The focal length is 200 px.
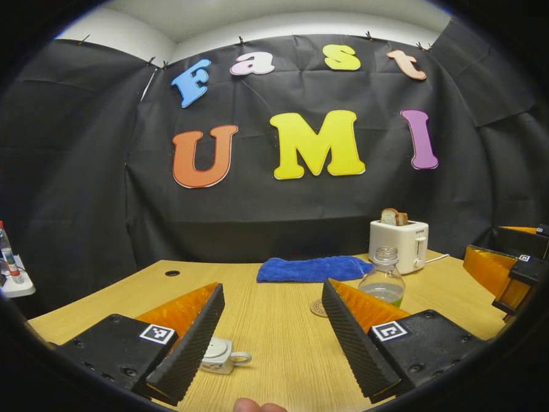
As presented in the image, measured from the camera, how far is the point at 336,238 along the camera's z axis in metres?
0.679

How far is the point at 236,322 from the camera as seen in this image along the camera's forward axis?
32.0cm

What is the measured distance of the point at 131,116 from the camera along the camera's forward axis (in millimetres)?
732

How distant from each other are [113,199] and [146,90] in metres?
0.756

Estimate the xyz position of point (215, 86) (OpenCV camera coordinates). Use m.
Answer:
(-0.291, -0.675, 0.779)

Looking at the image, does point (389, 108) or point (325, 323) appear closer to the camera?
point (325, 323)

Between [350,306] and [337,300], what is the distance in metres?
0.011

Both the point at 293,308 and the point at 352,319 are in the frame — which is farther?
the point at 293,308

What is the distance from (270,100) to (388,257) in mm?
794

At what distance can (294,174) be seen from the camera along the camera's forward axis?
2.264 ft

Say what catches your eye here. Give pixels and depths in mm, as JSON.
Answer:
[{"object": "tabletop", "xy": [277, 341], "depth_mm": 257}]

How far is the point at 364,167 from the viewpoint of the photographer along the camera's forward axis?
0.659 m

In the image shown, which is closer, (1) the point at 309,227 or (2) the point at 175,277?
(2) the point at 175,277

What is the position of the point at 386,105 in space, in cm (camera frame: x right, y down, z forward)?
(49.0, -49.6, 65.4)

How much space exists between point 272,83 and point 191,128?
437 millimetres

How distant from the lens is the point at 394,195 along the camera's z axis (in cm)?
65.6

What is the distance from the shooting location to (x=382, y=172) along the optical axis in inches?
25.39

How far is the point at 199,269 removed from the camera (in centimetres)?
63.6
